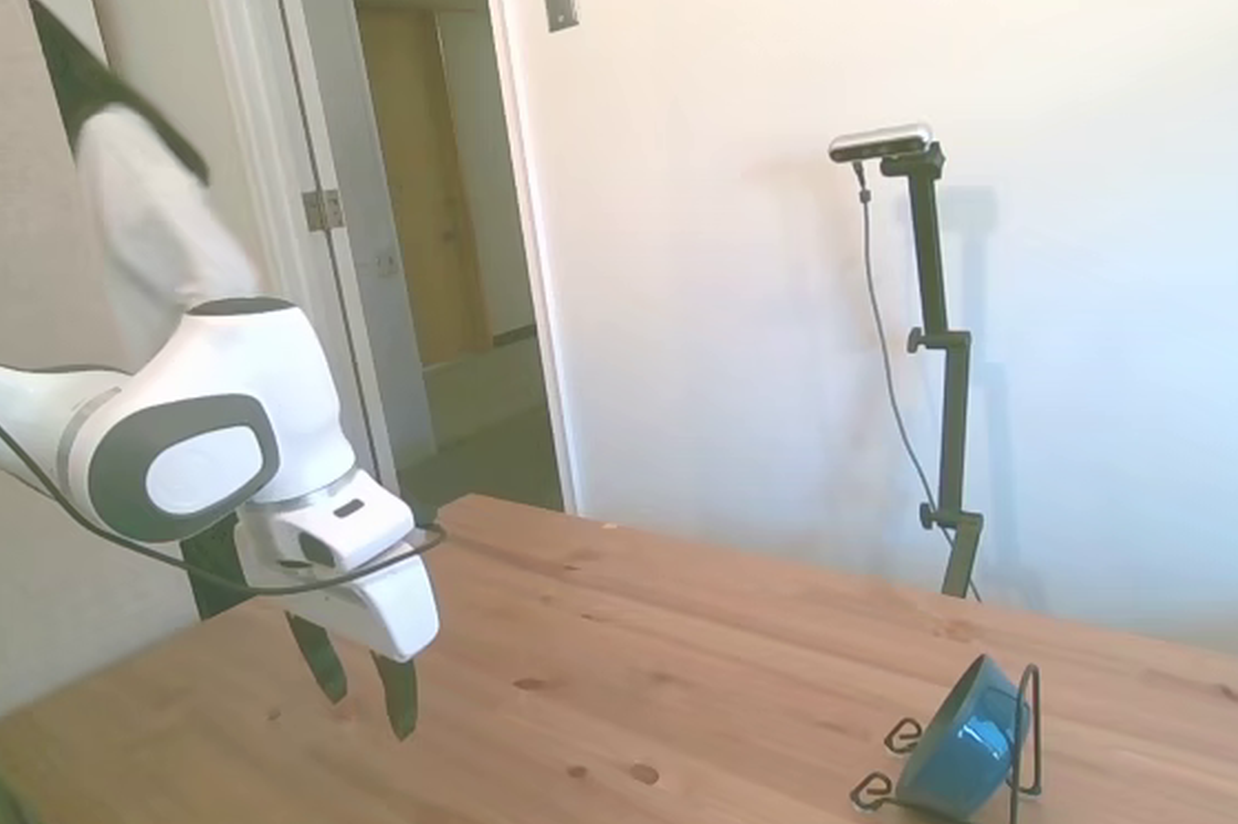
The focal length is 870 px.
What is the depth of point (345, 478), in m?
0.615
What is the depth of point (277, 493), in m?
0.590
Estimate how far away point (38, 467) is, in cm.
55.7
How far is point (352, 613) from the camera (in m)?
0.625
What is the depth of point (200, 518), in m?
0.524
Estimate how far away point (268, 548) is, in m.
0.611
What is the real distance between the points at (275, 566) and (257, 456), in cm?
16.9
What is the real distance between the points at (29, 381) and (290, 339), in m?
0.169
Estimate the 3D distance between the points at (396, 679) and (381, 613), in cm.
9.0
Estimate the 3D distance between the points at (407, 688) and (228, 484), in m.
0.229
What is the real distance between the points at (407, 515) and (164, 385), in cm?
17.8
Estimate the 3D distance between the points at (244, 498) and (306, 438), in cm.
6.2
